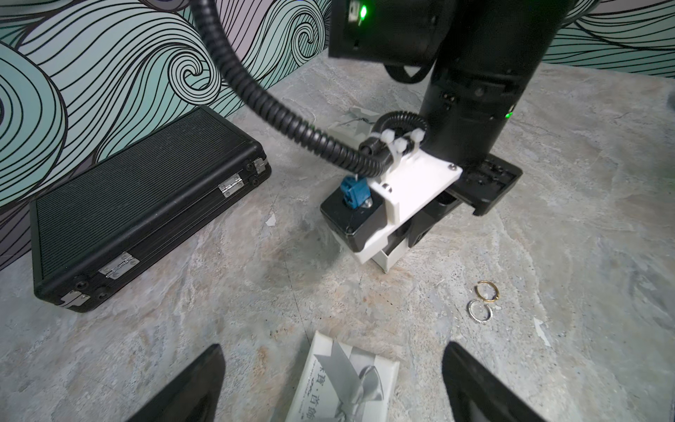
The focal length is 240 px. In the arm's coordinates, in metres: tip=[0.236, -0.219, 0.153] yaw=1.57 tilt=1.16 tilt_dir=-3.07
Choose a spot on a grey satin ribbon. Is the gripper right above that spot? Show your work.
Grey satin ribbon: pixel (357, 387)
Where the gripper would land: (357, 382)
Gap right in the picture ≈ -0.001 m
Gap up in the picture ≈ -0.004 m
Picture right, in the arm's axes = (cos(yaw), sin(yaw)) = (cos(1.57), sin(1.57)) = (0.001, 1.000)
Picture up, in the arm's axes = (-sin(yaw), cos(yaw)) = (-1.000, 0.001)
Move = gap right · picture right + gap up · picture up = -0.001 · (0.001, 1.000) + (-0.004) · (-1.000, 0.001) = (0.004, -0.001) m
Target = tip + move = (0.236, -0.219) + (0.004, -0.001) = (0.240, -0.220) m
Distance to move = √(0.004² + (-0.001)²) = 0.004 m
Lined up (within 0.02 m)? 0.004 < 0.02, so yes
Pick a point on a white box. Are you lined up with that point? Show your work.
White box: pixel (343, 368)
Where the gripper would land: (357, 382)
Gap right in the picture ≈ -0.011 m
Gap up in the picture ≈ 0.008 m
Picture right, in the arm's axes = (cos(yaw), sin(yaw)) = (cos(1.57), sin(1.57)) = (0.001, 1.000)
Picture up, in the arm's axes = (-sin(yaw), cos(yaw)) = (-1.000, 0.001)
Move = gap right · picture right + gap up · picture up = -0.011 · (0.001, 1.000) + 0.008 · (-1.000, 0.001) = (-0.008, -0.011) m
Target = tip + move = (0.236, -0.219) + (-0.008, -0.011) = (0.228, -0.230) m
Distance to move = √((-0.008)² + (-0.011)²) = 0.014 m
Lined up (within 0.02 m)? 0.014 < 0.02, so yes
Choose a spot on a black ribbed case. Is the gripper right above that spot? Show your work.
Black ribbed case: pixel (106, 223)
Where the gripper would land: (357, 382)
Gap right in the picture ≈ -0.304 m
Gap up in the picture ≈ 0.161 m
Picture right, in the arm's axes = (cos(yaw), sin(yaw)) = (cos(1.57), sin(1.57)) = (0.001, 1.000)
Picture up, in the arm's axes = (-sin(yaw), cos(yaw)) = (-1.000, 0.001)
Move = gap right · picture right + gap up · picture up = -0.304 · (0.001, 1.000) + 0.161 · (-1.000, 0.001) = (-0.161, -0.304) m
Target = tip + move = (0.236, -0.219) + (-0.161, -0.304) = (0.075, -0.523) m
Distance to move = √((-0.161)² + (-0.304)²) = 0.344 m
Lined up (within 0.02 m)? 0.344 ≥ 0.02, so no
